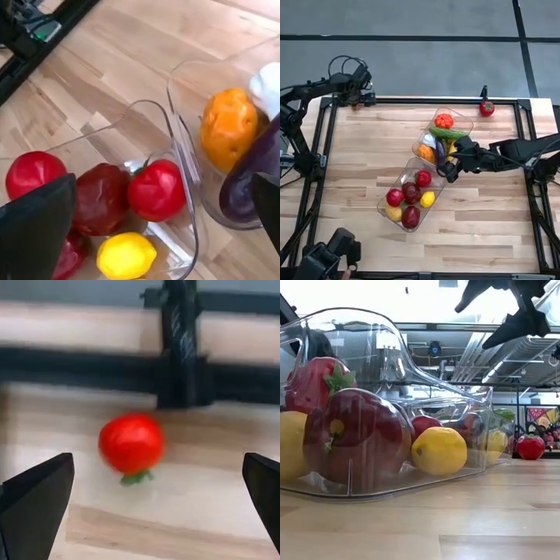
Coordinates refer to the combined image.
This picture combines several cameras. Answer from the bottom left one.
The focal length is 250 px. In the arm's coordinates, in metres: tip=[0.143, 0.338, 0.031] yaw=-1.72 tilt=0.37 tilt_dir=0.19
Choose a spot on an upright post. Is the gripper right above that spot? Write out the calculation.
Upright post: pixel (180, 350)
Where the gripper would land: (163, 459)
Gap right in the image: about 0.009 m
Gap up in the image: about 0.050 m
Image right, in the arm's axes = (cos(yaw), sin(yaw)) = (cos(-1.72), sin(-1.72)) = (-0.149, -0.989)
Image up, in the arm's axes = (-sin(yaw), cos(yaw)) = (0.989, -0.149)
Move = gap right * image right + gap up * image up = 0.009 * (-0.149, -0.989) + 0.050 * (0.989, -0.149) = (0.048, -0.016) m
Target = tip + move = (0.143, 0.338) + (0.048, -0.016) = (0.191, 0.322) m
Distance to move = sqrt(0.048^2 + (-0.016)^2) = 0.051 m
Lined up (within 0.02 m)? 0.051 >= 0.02, so no
